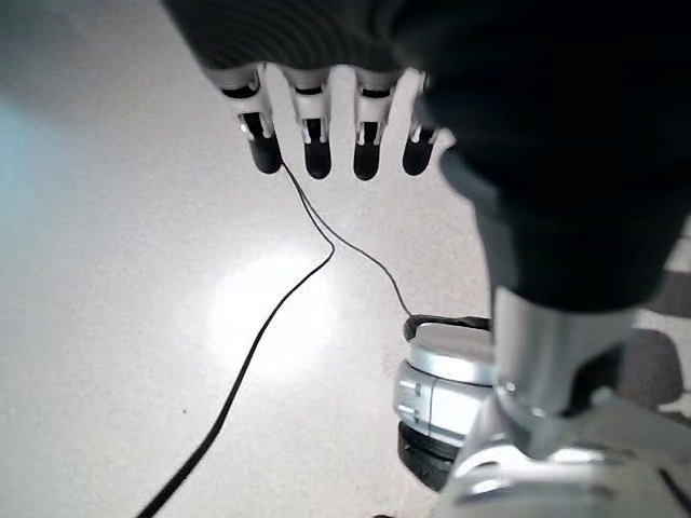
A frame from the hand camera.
Give me the range from the camera to the spot at pixel (688, 344).
Somewhere near 47.7 centimeters.

What's the camera-distance offset of the point at (131, 270) beyond the spot at pixel (408, 312)?
Close to 10.5 centimeters.

Can you tell if the spot at pixel (676, 401) is closer to the camera than the spot at pixel (32, 343)? Reply YES or NO.
YES

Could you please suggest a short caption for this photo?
Robot hand above a thin black cable

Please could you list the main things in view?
Robot fingers, black cable, silver-and-black rounded object

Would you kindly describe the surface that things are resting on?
A plain, pale, shiny surface

